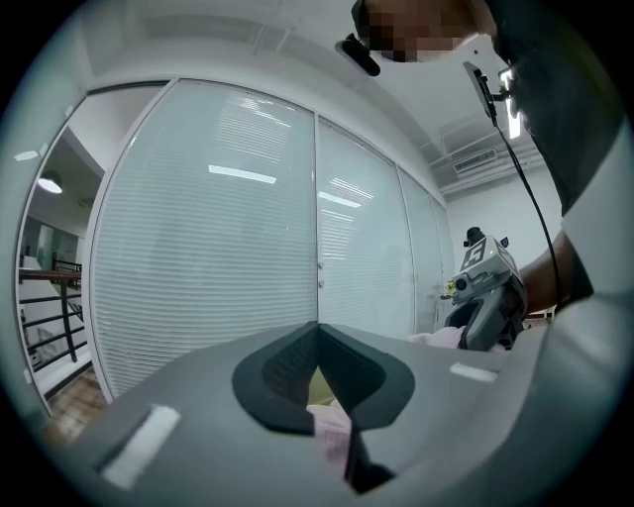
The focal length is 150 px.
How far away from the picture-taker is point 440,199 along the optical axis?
260.6cm

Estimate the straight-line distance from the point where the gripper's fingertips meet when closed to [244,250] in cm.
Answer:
64.2

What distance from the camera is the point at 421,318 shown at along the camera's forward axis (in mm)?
1441

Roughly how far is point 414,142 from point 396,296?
299.2cm

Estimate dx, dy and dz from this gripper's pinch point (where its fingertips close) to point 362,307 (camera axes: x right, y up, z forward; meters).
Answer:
(0.298, -0.332, 0.859)

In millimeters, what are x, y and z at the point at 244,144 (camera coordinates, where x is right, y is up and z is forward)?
(-422, 621, 698)

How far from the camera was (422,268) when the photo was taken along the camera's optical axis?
157.1cm

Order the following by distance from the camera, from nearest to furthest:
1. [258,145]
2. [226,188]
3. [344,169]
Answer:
[226,188] → [258,145] → [344,169]

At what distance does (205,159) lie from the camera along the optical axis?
0.58 meters

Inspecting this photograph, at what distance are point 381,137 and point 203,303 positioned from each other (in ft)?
8.13

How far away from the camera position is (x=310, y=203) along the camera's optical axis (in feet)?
2.87

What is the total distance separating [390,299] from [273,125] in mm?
1601

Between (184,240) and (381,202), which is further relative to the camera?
(381,202)

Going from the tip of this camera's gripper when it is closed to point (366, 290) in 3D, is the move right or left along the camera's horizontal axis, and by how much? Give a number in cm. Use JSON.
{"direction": "right", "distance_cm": 33.5}

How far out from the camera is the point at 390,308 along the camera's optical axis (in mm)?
1141

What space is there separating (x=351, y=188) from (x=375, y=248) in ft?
1.67

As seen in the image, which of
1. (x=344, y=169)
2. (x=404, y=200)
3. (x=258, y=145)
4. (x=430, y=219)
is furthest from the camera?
(x=430, y=219)

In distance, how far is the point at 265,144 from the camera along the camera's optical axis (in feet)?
2.53

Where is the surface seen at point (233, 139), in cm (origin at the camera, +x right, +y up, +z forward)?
(-48.2, 64.5, 66.5)

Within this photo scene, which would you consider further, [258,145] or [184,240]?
[258,145]

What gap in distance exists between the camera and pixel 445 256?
2.21m

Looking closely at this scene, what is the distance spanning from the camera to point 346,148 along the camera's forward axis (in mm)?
1172

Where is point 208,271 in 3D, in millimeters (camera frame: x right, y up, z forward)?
(-466, -87, 552)

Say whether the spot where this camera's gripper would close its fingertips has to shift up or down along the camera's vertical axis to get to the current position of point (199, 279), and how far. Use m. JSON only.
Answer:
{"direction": "down", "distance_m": 0.066}

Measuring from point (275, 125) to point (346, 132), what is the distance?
768 mm

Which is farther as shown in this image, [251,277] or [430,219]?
[430,219]

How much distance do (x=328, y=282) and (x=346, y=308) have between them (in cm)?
21.6
